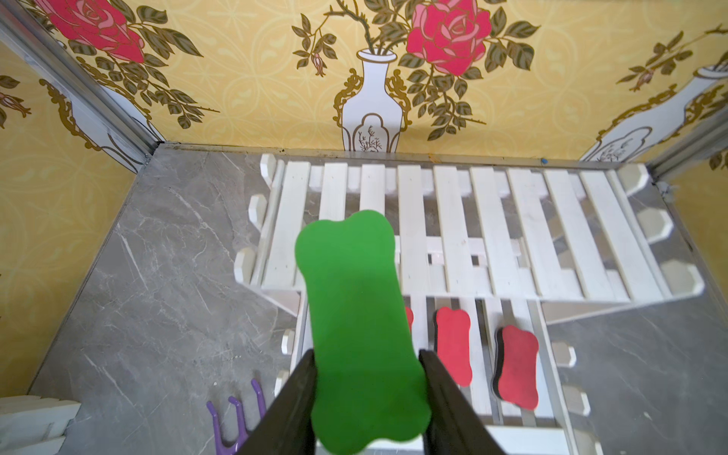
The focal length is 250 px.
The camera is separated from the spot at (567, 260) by 19.3 cm.
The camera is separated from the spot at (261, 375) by 39.5 cm.
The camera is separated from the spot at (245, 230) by 50.0 cm.
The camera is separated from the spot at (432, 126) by 54.0 cm.
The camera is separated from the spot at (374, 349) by 8.6 cm.
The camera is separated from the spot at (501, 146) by 57.9 cm.
